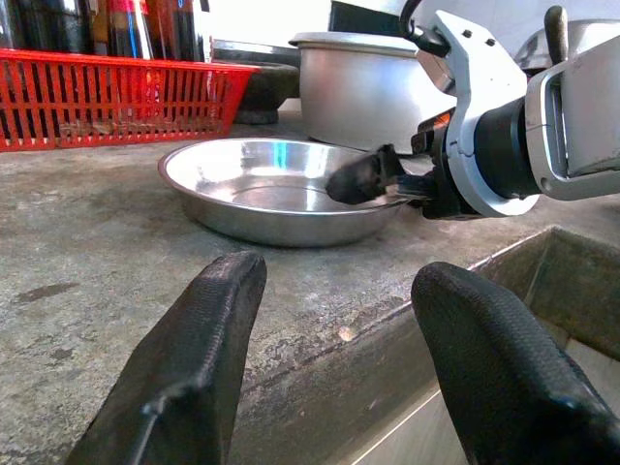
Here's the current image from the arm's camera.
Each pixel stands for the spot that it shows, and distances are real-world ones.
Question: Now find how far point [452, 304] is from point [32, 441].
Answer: Estimated: 4.5 inches.

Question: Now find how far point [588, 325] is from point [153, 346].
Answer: Estimated: 13.4 inches.

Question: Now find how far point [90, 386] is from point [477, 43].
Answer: Estimated: 9.4 inches.

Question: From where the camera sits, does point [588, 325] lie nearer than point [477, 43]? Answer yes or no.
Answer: No.

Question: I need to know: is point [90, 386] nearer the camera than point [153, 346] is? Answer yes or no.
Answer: No.

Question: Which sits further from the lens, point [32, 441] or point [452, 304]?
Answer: Probably point [32, 441].

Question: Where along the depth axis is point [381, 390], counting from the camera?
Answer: 8.0 inches or so.

